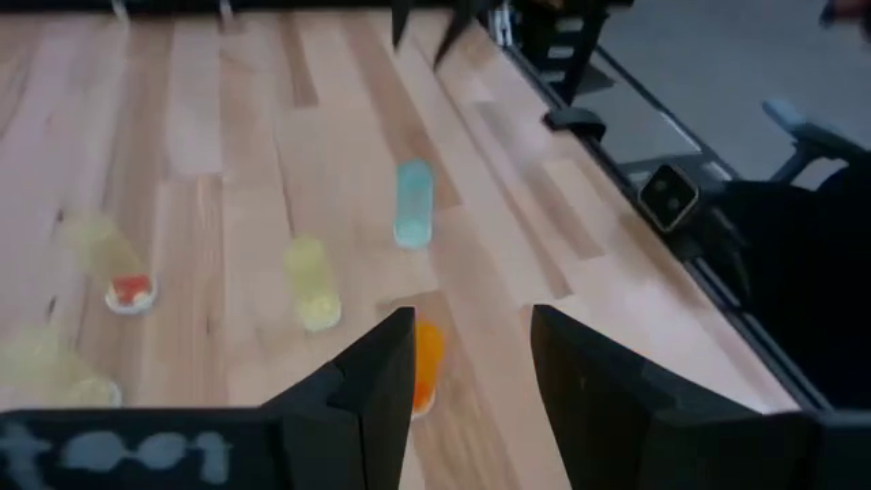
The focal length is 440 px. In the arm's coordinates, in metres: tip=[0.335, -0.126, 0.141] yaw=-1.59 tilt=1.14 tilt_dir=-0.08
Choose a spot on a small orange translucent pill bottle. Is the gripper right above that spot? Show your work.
Small orange translucent pill bottle: at (110, 260)
Where the gripper would land: below the picture
Gap right in the picture ≈ -0.173 m
Gap up in the picture ≈ 0.097 m
Picture right, in the arm's axes = (cos(yaw), sin(yaw)) = (cos(-1.59), sin(-1.59)) = (-0.019, -1.000)
Picture up, in the arm's axes = (-sin(yaw), cos(yaw)) = (1.000, -0.019)
Move = gap right × picture right + gap up × picture up = -0.173 × (-0.019, -1.000) + 0.097 × (1.000, -0.019) = (0.100, 0.171) m
New position = tip + move = (0.335, -0.126) + (0.100, 0.171) = (0.435, 0.045) m
Length of the move = √(0.100² + 0.171²) = 0.198 m
Lined up (within 0.02 m)? 0.198 ≥ 0.02, so no
